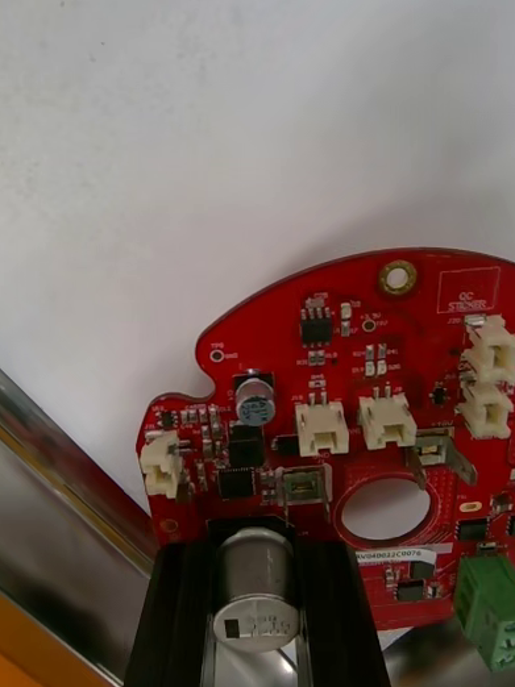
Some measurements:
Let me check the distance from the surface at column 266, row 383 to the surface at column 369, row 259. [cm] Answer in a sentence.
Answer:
The actual distance between the surface at column 266, row 383 and the surface at column 369, row 259 is close to 3.2 cm.
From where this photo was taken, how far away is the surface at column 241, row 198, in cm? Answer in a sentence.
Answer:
Along the camera's viewing axis, the surface at column 241, row 198 is 10.4 cm out.
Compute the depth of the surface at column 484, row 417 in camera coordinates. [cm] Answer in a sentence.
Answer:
The distance between the lens and the surface at column 484, row 417 is 10.3 cm.
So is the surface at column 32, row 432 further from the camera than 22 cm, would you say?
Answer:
No.
